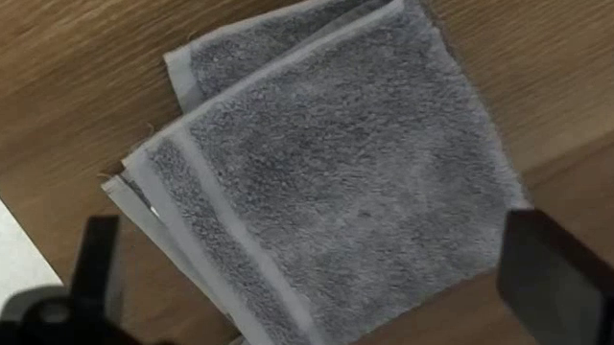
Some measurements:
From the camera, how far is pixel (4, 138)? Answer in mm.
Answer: 370 millimeters
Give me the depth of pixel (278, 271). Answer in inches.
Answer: 14.4 inches
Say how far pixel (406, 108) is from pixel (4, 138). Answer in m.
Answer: 0.215 meters
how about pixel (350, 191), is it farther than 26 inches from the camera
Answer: No
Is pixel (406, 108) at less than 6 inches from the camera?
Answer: No
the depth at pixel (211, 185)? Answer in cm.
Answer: 36.5 centimeters
